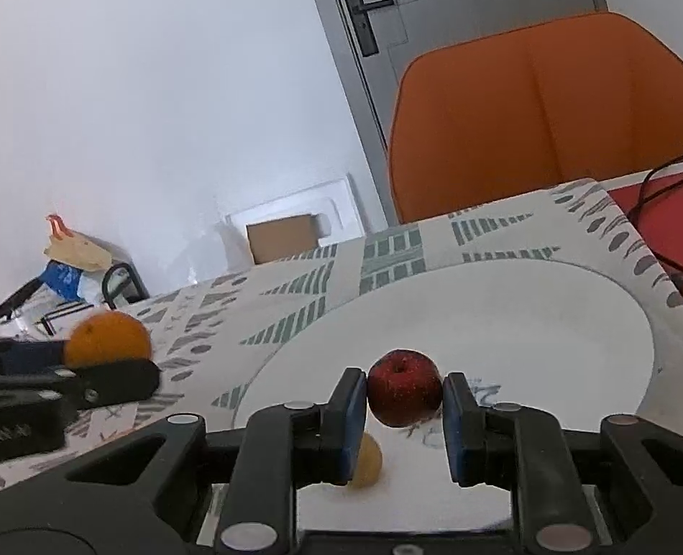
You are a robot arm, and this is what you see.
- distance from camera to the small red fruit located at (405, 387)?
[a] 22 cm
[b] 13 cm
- b
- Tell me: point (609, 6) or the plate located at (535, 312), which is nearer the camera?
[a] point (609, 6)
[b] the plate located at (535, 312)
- b
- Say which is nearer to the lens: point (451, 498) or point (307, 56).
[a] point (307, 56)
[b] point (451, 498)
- b
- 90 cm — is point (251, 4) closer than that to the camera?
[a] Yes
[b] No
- b
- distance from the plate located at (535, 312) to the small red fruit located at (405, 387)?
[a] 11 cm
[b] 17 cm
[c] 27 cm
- b
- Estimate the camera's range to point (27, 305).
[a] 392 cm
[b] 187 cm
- b
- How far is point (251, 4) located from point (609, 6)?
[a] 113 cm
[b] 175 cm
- a
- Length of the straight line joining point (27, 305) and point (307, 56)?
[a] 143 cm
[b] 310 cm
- a
